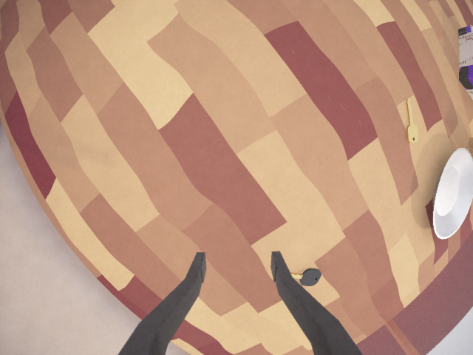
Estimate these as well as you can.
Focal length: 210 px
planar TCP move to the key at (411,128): 210 mm right, 95 mm up
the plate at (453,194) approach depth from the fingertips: 91 mm
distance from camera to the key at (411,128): 192 mm
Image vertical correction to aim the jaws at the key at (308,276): down
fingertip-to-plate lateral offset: 347 mm right
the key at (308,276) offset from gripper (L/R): 83 mm right
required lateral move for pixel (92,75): left
